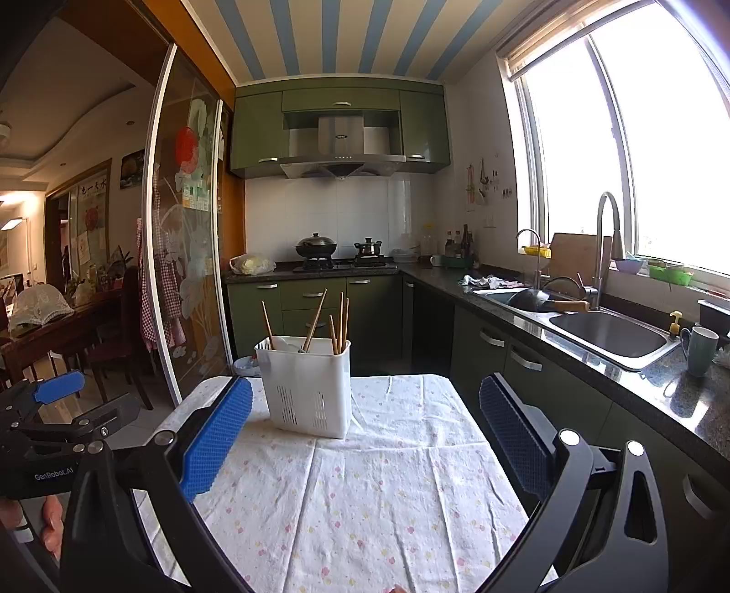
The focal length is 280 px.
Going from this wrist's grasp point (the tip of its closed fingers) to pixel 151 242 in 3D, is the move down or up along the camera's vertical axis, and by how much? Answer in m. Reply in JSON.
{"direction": "up", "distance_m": 0.287}

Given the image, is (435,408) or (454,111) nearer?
(435,408)

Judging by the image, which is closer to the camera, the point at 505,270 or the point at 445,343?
the point at 445,343

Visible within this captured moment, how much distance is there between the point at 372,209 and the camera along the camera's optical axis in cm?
242.2

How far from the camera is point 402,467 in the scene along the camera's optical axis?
0.353 metres

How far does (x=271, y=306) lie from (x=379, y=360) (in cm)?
92.4

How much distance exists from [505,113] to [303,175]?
1.670 metres

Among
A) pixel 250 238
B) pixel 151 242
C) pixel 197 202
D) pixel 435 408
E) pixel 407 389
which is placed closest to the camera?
pixel 435 408

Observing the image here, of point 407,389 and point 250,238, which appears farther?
point 250,238

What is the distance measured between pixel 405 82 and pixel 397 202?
3.686ft

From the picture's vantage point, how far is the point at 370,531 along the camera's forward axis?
24.6 cm

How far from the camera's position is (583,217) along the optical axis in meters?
1.031

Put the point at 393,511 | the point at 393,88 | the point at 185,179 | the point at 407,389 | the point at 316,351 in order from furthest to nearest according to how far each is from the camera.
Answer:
the point at 393,88 > the point at 185,179 > the point at 407,389 > the point at 316,351 > the point at 393,511

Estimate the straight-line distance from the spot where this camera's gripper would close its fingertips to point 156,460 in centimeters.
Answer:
9.6

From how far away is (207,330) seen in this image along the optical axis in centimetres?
157.3

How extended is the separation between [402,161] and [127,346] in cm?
233.0

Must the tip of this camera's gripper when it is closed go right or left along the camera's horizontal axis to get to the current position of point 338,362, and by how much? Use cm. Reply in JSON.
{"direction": "left", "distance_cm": 3.4}

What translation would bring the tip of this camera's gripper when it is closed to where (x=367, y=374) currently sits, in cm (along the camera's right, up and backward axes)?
(3.6, -51.8, -193.8)

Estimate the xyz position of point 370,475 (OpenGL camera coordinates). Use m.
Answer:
(0.011, -0.246, -0.342)

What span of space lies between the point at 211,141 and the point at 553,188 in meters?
2.186

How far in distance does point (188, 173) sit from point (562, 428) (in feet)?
6.366

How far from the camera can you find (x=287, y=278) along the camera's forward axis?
1.911m

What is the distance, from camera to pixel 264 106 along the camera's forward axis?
1.742 m

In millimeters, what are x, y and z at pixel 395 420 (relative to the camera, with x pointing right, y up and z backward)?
(60, -214, -469)

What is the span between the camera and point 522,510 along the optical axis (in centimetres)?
23.5

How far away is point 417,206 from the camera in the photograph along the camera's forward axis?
246.9cm

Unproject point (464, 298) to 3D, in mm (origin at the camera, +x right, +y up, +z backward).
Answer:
(394, 11, -1036)
